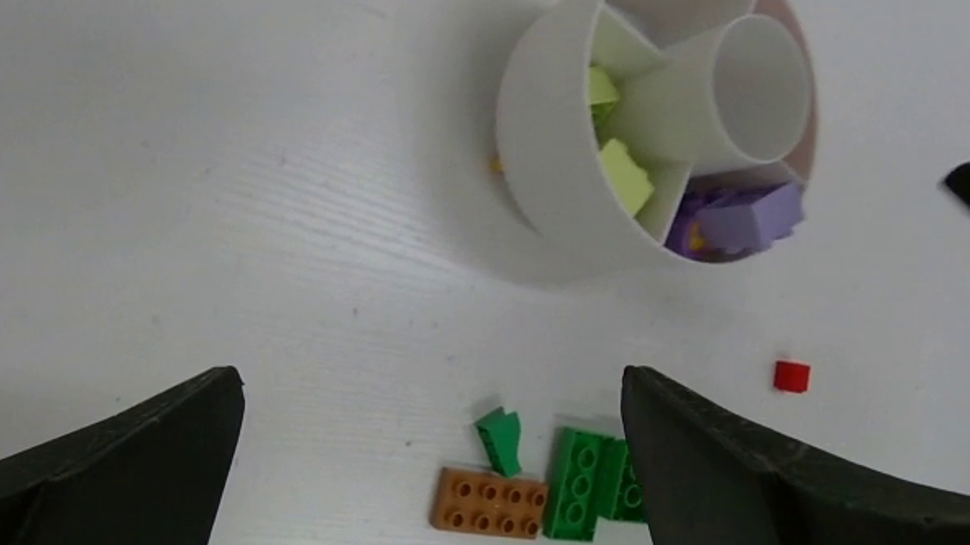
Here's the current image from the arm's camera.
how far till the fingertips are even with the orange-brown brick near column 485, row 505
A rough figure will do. about 5 centimeters
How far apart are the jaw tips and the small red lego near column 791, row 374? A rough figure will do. about 38 centimeters
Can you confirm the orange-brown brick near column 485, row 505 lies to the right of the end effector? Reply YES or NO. YES
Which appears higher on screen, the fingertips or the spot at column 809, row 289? the spot at column 809, row 289
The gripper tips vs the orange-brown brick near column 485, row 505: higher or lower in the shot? higher
